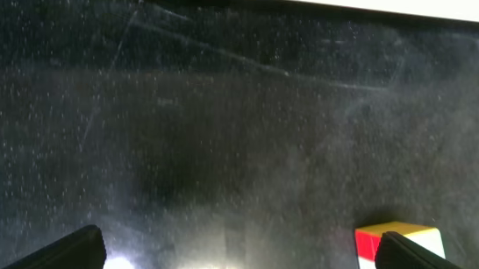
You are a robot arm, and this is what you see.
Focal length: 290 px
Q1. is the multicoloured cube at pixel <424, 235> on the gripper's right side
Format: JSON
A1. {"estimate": true}

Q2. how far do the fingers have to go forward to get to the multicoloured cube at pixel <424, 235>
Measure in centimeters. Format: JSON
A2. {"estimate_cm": 10.6}

